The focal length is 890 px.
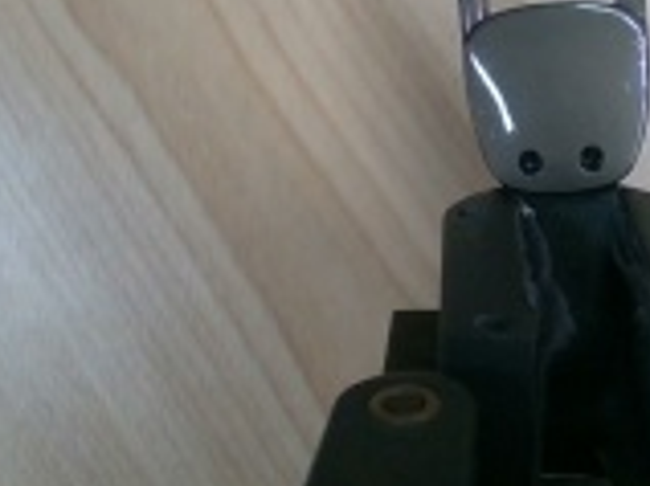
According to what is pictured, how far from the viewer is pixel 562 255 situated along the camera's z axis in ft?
0.30

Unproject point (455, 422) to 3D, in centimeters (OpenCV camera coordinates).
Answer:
(1.0, 1.4, 6.9)

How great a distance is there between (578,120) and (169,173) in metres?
0.07

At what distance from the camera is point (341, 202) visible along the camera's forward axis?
0.14 m

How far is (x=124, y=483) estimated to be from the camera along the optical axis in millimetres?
141

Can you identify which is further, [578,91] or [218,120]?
[218,120]

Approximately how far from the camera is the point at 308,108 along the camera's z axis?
0.447 ft

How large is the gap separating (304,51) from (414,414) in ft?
0.26

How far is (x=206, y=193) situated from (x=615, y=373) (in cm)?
7.3

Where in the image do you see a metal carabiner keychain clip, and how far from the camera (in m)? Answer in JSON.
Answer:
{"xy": [553, 30], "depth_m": 0.084}

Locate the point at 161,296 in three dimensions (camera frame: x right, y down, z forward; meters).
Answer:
(-0.024, 0.008, 0.140)

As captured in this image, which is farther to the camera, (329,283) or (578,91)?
(329,283)

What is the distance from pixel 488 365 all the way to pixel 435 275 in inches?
2.25

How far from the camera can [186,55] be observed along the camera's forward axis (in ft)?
0.46

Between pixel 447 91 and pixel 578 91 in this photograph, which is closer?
pixel 578 91

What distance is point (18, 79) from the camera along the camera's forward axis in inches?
5.70

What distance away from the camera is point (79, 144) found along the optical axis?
143mm

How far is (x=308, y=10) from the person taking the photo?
0.14 m
